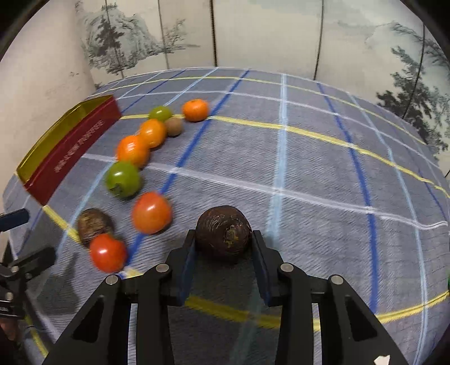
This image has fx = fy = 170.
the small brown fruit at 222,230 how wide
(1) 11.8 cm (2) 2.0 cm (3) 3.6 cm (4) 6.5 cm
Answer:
3
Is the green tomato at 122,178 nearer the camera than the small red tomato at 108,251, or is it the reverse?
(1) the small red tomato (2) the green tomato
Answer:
1
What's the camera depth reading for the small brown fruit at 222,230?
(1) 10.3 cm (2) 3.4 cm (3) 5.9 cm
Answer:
1
